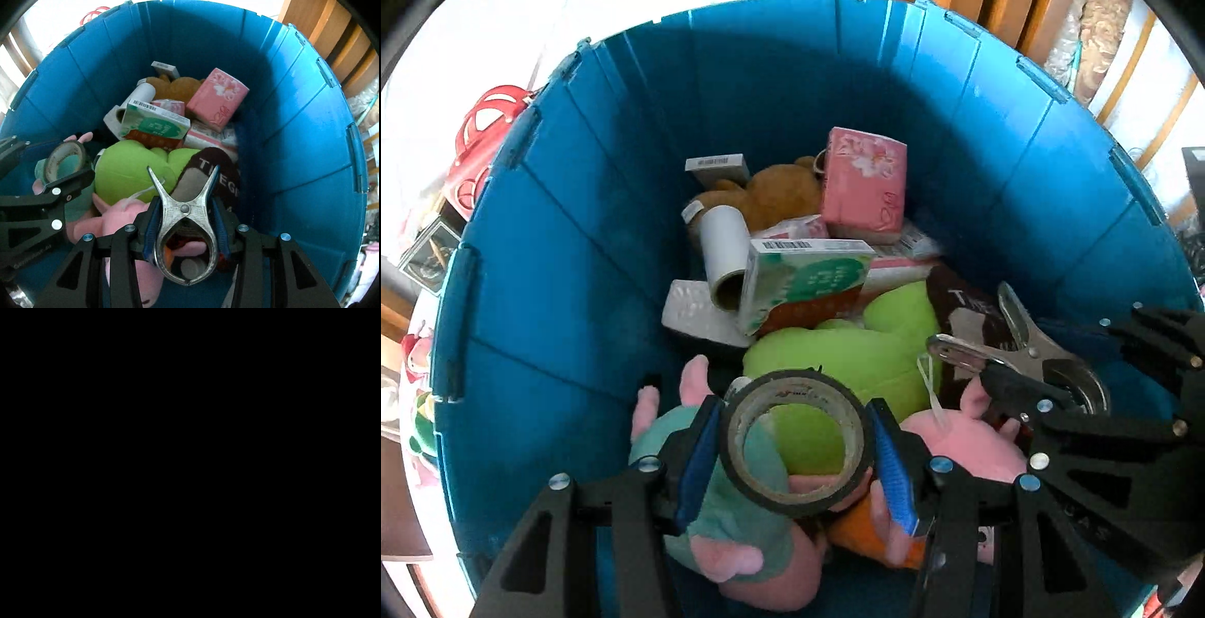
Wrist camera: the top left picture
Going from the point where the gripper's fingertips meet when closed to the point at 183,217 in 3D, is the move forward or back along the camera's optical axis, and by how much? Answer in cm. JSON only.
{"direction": "back", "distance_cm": 2.8}

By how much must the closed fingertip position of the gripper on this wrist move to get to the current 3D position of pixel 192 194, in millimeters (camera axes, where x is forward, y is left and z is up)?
(32, -5, -1)

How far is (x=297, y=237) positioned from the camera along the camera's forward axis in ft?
0.349

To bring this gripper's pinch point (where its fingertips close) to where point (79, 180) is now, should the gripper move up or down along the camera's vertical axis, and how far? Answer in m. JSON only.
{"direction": "up", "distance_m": 0.021}

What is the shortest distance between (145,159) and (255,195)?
0.181m

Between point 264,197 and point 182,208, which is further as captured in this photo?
point 264,197

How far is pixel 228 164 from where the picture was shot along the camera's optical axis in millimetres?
205

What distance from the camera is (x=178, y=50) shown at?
12.43 inches

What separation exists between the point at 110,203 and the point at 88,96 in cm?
20.2

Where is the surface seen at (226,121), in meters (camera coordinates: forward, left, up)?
(0.275, -0.078, 0.080)

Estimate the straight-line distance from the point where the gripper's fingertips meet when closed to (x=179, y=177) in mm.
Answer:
44

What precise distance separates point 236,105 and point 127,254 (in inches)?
11.47

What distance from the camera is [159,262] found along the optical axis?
3.24 inches

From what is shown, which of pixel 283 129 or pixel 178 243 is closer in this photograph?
pixel 178 243

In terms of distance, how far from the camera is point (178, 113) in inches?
10.48

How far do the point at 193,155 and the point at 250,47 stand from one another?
32.3 centimetres

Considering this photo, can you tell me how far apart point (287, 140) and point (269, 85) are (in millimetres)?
160

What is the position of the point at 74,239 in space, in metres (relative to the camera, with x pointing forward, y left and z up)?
(0.148, 0.172, -0.120)

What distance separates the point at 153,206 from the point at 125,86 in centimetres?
32.6

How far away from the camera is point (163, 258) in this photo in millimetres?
86

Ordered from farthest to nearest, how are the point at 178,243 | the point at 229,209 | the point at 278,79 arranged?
the point at 278,79, the point at 229,209, the point at 178,243

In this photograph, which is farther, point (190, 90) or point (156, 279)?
point (190, 90)

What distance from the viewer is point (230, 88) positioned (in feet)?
0.856

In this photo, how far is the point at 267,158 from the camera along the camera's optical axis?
0.719ft

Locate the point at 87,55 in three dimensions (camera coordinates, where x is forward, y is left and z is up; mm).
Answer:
(161, 178, 190)

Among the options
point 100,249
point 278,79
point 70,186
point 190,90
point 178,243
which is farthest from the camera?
point 190,90

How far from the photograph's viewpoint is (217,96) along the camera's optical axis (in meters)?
0.266
